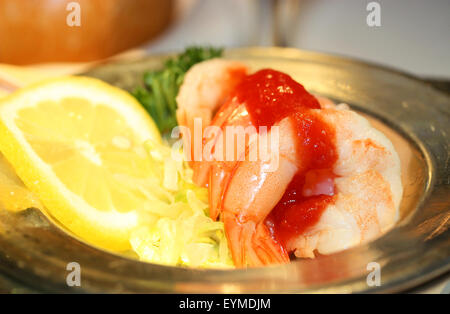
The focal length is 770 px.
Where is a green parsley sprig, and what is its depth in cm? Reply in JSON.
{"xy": [170, 85], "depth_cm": 30.9}
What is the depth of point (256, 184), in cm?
22.6
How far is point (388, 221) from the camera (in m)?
0.227
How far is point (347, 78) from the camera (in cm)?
31.4
